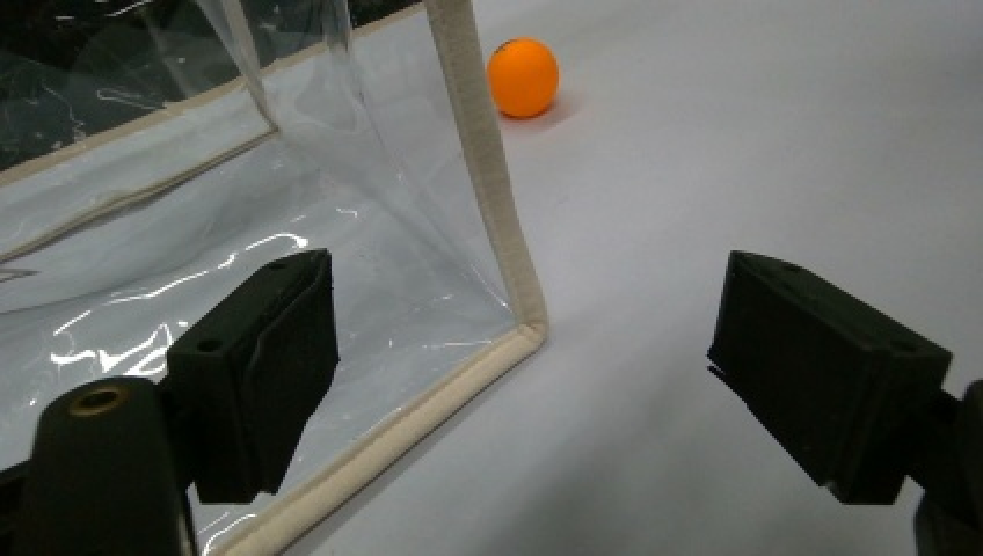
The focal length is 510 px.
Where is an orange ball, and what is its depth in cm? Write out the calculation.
Location: (522, 68)
Edge pixels: (522, 38), (522, 116)
Size in pixels = 116 - 38 = 78 px
True size ~ 4.0 cm
Distance from the camera = focal length * true size / size in pixels = 510 * 4.0 / 78 = 26.2 cm
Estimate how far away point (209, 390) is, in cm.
6.7
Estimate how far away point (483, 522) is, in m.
0.132
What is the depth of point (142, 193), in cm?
28.7
